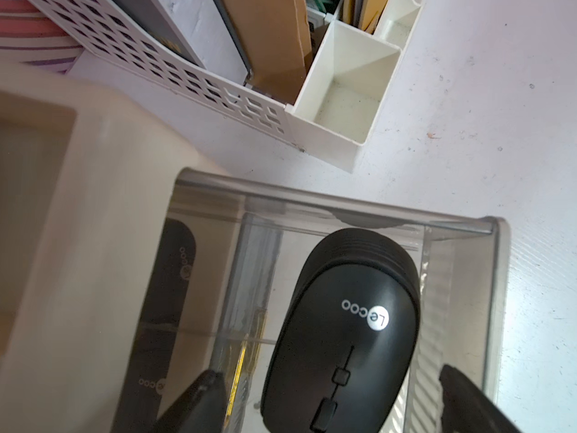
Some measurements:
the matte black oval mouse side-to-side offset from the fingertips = Right 0.6 cm
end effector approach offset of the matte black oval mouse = 1.6 cm
